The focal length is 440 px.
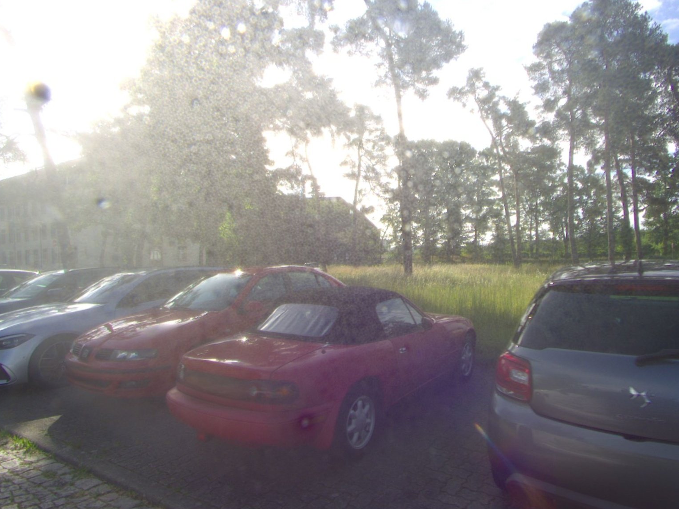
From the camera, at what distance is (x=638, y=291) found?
2239 mm

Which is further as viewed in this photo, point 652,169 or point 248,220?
point 652,169

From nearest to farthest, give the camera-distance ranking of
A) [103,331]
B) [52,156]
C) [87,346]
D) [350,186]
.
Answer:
1. [87,346]
2. [103,331]
3. [52,156]
4. [350,186]

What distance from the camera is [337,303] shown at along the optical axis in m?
3.90

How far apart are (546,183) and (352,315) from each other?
179ft

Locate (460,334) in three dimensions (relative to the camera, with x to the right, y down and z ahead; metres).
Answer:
(1.37, 0.87, 4.83)

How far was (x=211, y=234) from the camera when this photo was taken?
94.0 ft

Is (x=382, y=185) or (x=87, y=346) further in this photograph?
(x=382, y=185)

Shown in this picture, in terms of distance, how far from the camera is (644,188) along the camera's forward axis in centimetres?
4392

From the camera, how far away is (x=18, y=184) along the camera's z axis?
25.3 metres

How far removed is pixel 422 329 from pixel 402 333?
0.32m

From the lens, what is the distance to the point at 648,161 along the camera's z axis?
39.9 meters

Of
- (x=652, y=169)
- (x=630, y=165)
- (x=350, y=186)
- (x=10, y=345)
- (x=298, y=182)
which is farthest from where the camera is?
(x=350, y=186)

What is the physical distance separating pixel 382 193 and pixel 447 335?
171ft

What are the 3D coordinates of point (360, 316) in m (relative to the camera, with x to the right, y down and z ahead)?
(0.19, 0.52, 3.76)

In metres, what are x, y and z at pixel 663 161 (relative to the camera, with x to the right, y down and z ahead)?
(30.47, -8.42, 39.12)

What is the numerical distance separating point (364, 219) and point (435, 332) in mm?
53298

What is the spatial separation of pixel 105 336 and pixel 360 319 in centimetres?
296

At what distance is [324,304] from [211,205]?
1026 cm

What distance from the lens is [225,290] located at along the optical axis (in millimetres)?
7029

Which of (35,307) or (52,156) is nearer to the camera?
(35,307)

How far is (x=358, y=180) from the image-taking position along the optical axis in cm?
5599

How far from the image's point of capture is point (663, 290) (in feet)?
7.22
